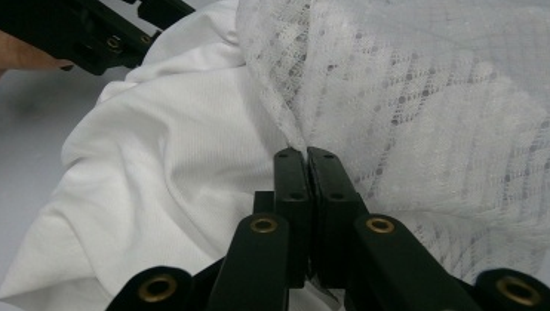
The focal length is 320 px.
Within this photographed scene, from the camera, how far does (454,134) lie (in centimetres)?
10.3

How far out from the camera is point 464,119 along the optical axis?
10.4 centimetres

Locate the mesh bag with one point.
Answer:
[438, 110]

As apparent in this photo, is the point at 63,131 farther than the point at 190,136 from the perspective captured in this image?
Yes

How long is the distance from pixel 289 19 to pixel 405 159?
0.065 meters

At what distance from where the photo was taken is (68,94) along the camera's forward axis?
0.230 metres

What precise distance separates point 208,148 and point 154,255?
0.041m

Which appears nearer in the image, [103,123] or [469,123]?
[469,123]

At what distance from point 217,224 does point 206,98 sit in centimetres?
4.8

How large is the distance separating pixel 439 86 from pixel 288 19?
58 mm

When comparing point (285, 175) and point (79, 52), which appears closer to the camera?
point (285, 175)

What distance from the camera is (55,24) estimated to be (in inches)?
5.61

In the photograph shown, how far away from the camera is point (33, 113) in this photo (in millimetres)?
226

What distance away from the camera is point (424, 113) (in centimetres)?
10.4

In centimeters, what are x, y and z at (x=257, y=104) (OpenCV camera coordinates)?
(-0.7, -1.9, 12.3)

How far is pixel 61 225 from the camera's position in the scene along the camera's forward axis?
122 mm

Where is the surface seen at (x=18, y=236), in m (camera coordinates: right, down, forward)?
(-0.153, 0.048, 0.189)

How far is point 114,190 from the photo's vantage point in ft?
0.406
